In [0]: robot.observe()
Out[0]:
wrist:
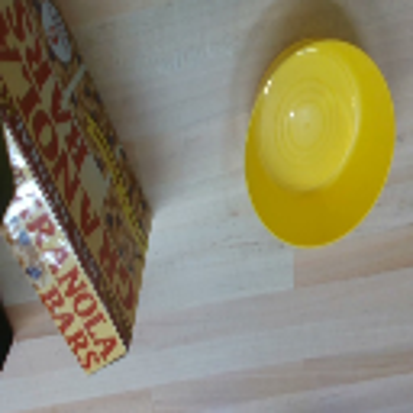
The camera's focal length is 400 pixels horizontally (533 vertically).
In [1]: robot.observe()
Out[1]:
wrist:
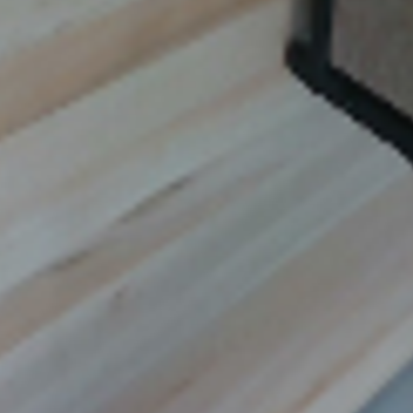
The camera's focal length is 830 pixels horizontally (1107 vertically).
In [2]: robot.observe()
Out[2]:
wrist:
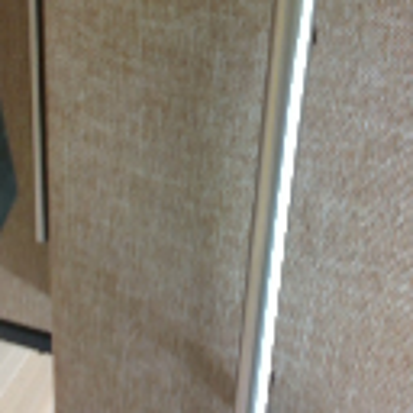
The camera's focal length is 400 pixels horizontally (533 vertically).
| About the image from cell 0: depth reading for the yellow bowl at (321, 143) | 33.4 cm |
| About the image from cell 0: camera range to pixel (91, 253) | 24.8 cm |
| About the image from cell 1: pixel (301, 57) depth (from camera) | 60.4 cm |
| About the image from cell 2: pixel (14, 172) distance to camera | 38.3 cm |
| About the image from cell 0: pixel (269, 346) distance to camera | 42.9 cm |
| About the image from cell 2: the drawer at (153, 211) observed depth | 17.9 cm |
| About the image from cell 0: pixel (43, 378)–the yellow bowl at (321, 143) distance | 34.9 cm |
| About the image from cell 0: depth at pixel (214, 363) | 43.7 cm |
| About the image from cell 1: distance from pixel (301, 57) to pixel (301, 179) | 9.0 cm |
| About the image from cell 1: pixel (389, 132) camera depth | 56.6 cm |
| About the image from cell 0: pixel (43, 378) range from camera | 44.5 cm |
